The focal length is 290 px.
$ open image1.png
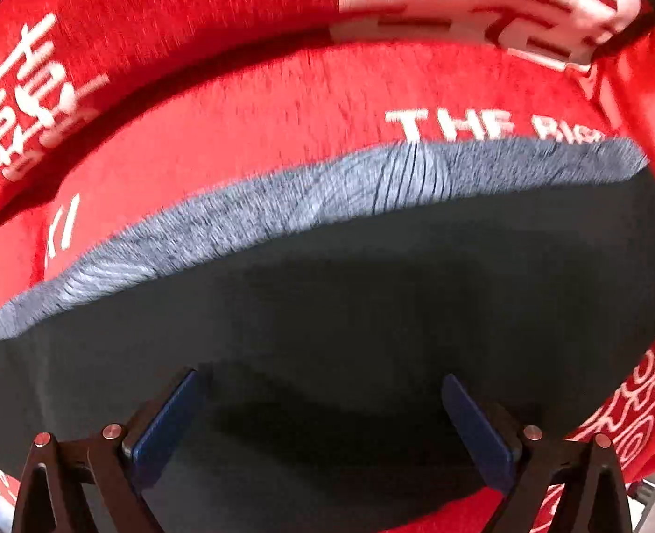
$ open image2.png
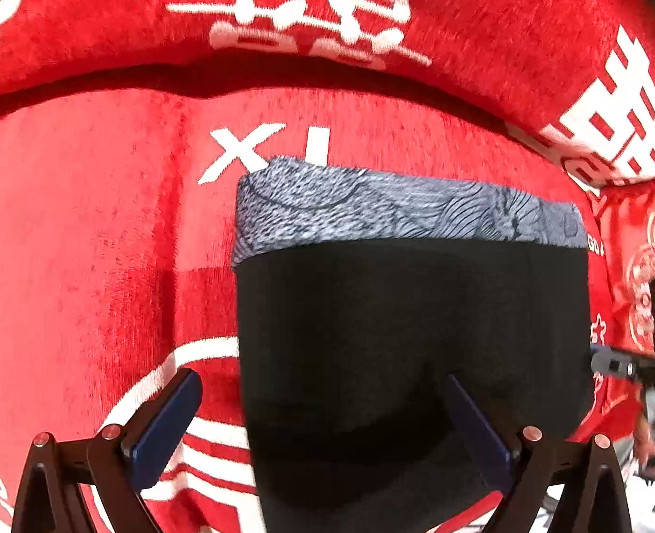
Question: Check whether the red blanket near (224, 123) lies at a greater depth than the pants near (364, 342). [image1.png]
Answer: yes

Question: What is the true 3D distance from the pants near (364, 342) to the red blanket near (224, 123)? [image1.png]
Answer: 0.165 m

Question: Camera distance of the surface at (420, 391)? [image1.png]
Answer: 0.119 m

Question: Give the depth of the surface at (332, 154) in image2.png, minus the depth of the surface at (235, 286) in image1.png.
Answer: 0.067 m

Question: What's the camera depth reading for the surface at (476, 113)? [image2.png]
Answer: 0.273 m

